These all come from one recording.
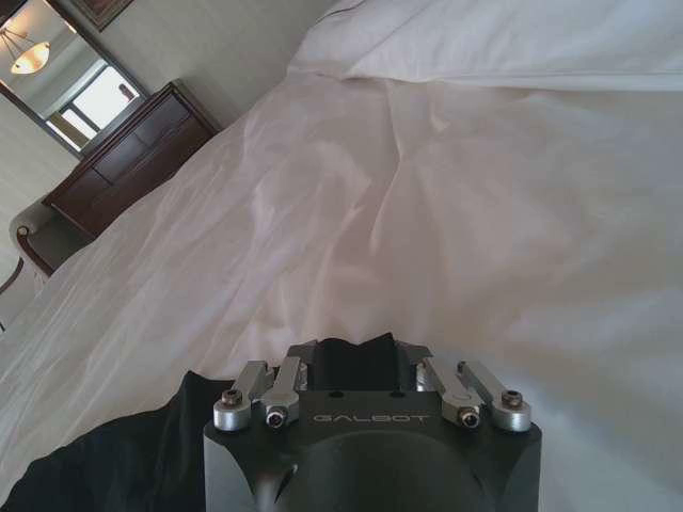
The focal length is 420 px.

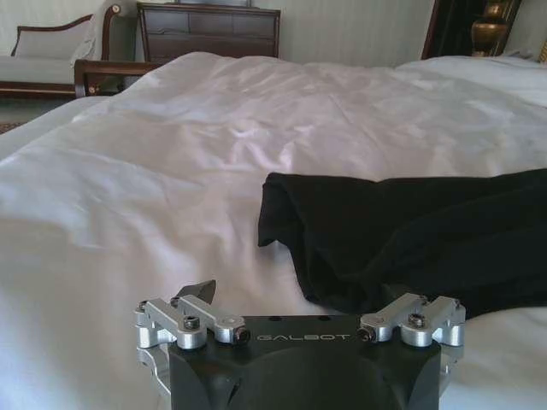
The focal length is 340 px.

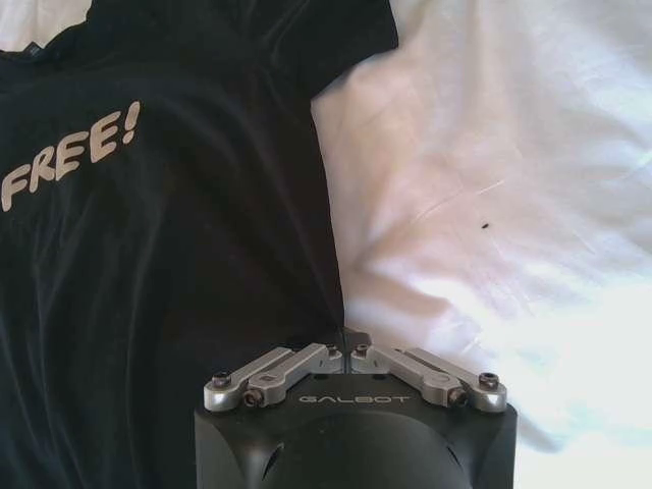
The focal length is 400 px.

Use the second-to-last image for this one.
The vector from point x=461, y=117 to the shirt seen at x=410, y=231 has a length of 58.5 cm.
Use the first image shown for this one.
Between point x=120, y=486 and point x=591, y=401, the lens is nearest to point x=591, y=401.
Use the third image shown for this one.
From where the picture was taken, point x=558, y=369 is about 19.0 cm away.
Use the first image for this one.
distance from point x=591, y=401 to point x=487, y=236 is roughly 10.0 cm
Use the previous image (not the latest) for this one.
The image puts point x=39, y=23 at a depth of 305.2 cm.
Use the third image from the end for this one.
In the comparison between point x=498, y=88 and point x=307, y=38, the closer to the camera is point x=498, y=88.
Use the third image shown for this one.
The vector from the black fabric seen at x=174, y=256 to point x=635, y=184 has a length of 27.6 cm.
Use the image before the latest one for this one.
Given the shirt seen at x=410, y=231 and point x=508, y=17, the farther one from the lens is point x=508, y=17.
